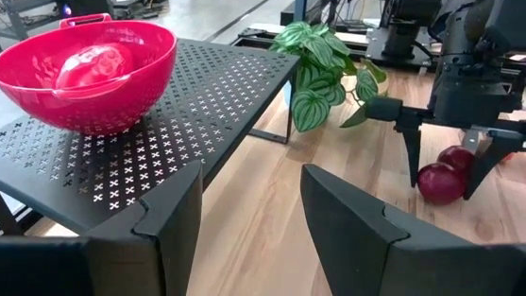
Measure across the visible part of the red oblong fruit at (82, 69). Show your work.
Physical span: about 6.8 cm
Edge pixels: (56, 79), (129, 52)
Span in the image = sqrt((129 - 56)^2 + (79 - 52)^2) = 78 px
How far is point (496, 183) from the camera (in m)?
0.390
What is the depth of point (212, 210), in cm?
38.4
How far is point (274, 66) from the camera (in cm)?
38.9
